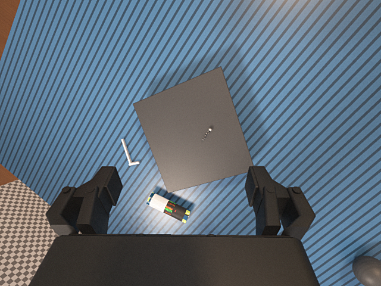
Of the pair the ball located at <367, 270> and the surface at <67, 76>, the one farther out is the surface at <67, 76>.
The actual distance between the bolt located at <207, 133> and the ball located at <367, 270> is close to 27.1 centimetres.
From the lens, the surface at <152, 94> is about 29.1 centimetres away.
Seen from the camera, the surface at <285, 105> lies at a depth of 25.5 centimetres.
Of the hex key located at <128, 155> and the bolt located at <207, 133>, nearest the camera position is the bolt.
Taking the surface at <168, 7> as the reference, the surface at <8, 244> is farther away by 20.3 centimetres.
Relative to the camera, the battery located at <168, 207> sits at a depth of 30.4 centimetres.
